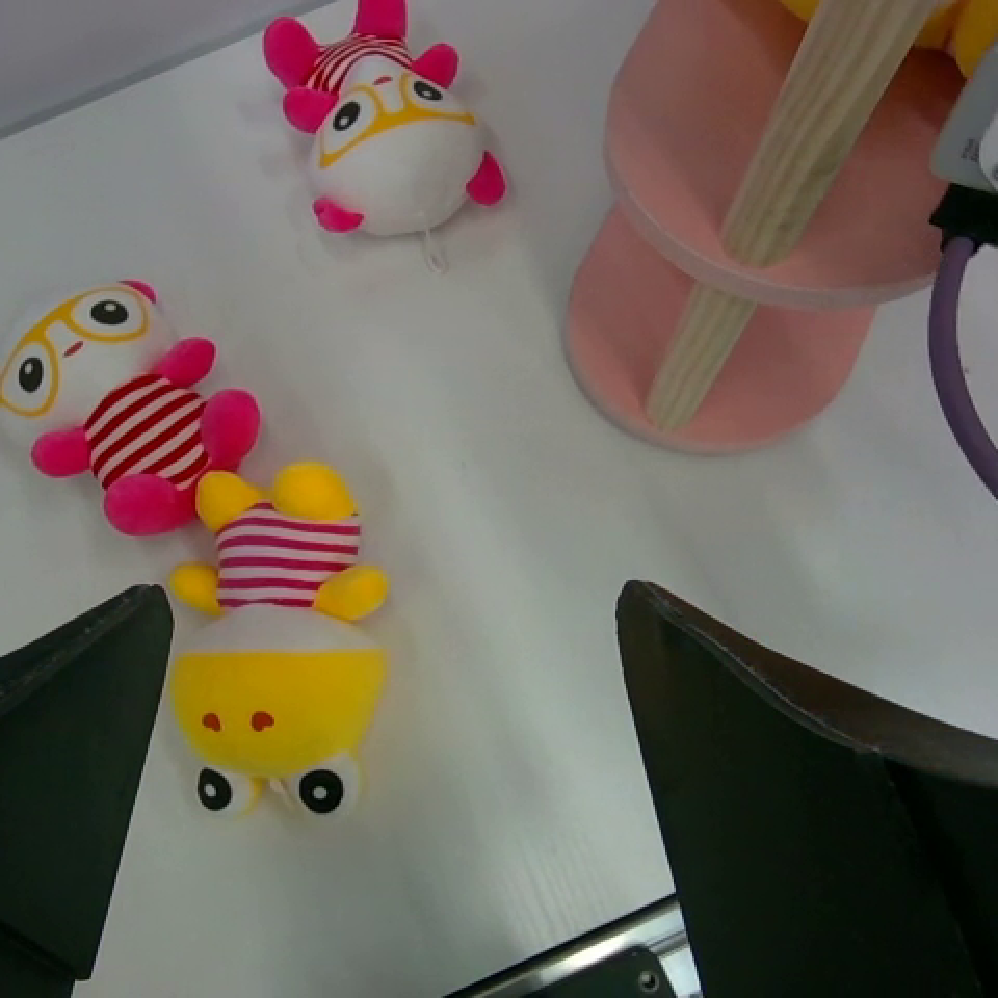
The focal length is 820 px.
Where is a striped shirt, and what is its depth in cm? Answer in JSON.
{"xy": [275, 556], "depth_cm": 45.2}
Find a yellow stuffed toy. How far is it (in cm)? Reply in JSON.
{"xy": [279, 685], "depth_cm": 41.0}
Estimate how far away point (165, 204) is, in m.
0.62
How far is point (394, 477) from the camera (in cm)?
52.8
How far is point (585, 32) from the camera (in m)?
0.62
